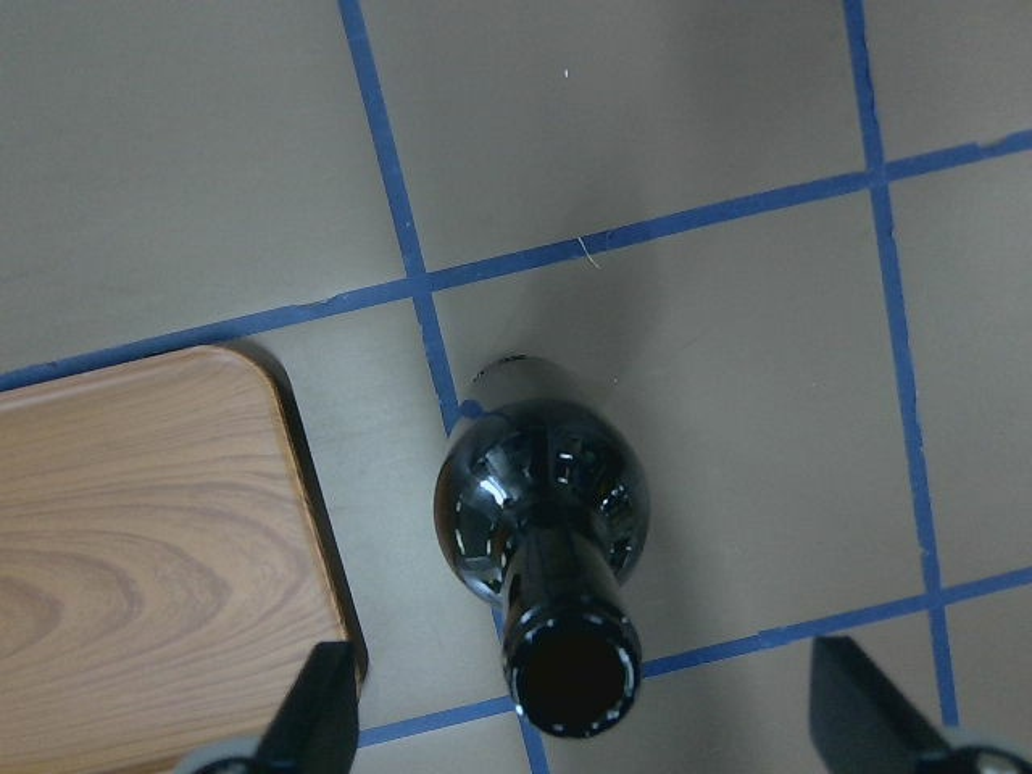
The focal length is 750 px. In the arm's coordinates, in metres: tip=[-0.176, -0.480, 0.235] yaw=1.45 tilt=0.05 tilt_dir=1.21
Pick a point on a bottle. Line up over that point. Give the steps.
Bottle: at (539, 499)
Going straight down, the gripper lands at: (578, 657)
Gap right in the picture ~ -0.004 m
Gap up in the picture ~ 0.019 m
Picture right, in the arm's axes = (cos(yaw), sin(yaw)) = (cos(1.45), sin(1.45)) = (0.121, 0.993)
Picture up, in the arm's axes = (-sin(yaw), cos(yaw)) = (-0.993, 0.121)
Move = gap right * picture right + gap up * picture up = -0.004 * (0.121, 0.993) + 0.019 * (-0.993, 0.121) = (-0.019, -0.002) m
Goal = tip + move = (-0.176, -0.480) + (-0.019, -0.002) = (-0.195, -0.482) m
Distance to move = sqrt((-0.019)**2 + (-0.002)**2) = 0.019 m
Already lined up (within 0.02 m)? 0.019 < 0.02, so yes
